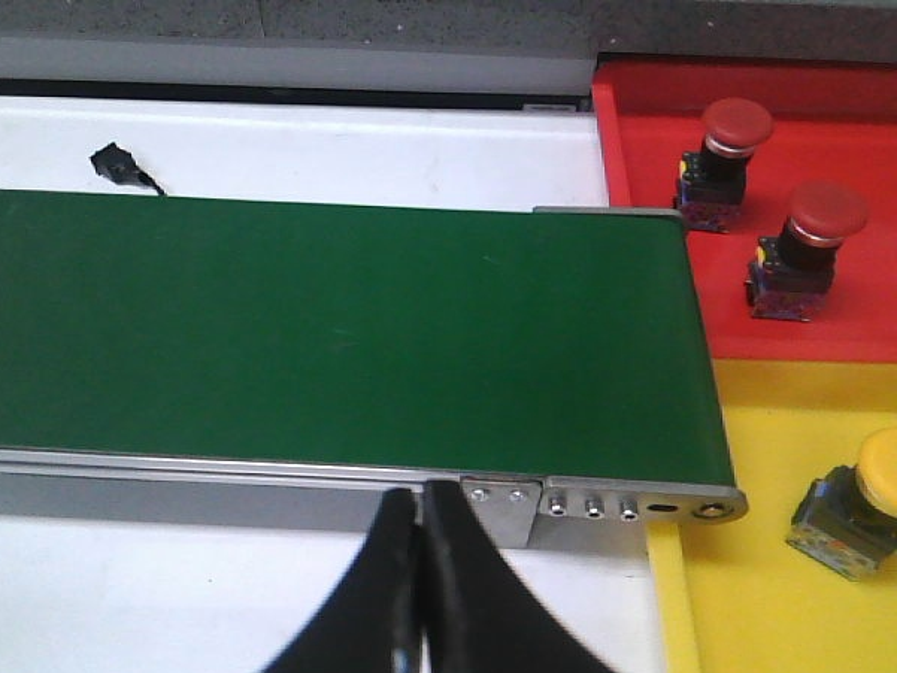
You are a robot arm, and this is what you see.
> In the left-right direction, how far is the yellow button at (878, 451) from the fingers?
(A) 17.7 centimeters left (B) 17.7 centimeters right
B
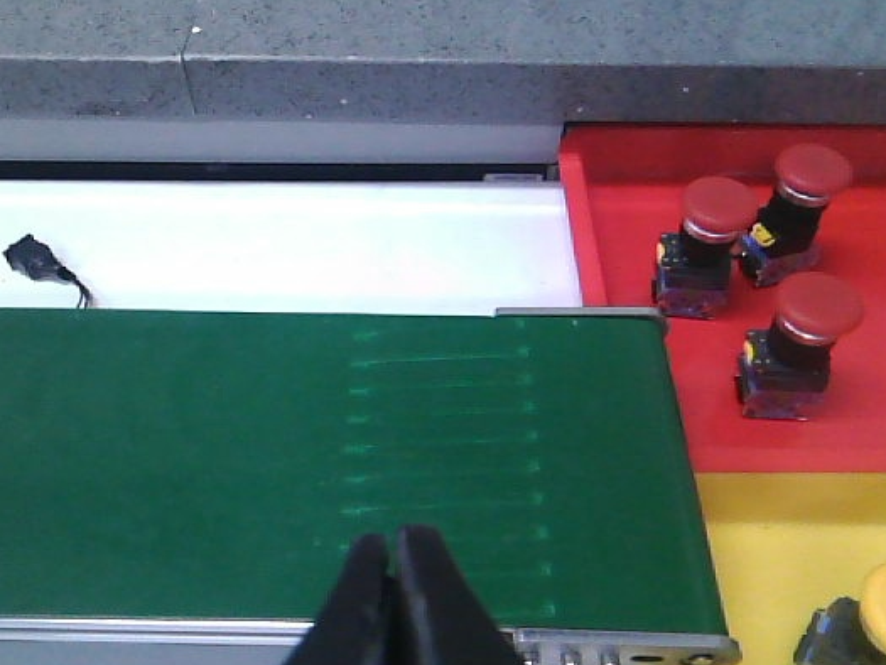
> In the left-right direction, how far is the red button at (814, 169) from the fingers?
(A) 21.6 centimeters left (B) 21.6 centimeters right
B
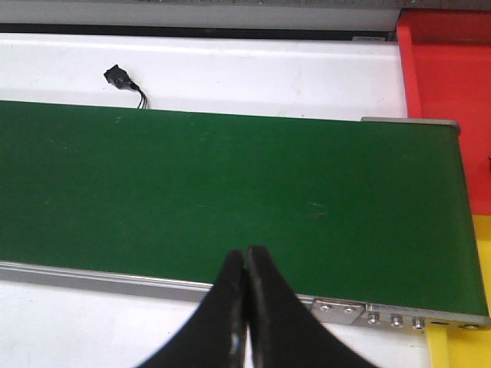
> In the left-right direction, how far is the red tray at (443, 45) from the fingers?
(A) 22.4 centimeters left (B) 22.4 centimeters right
B
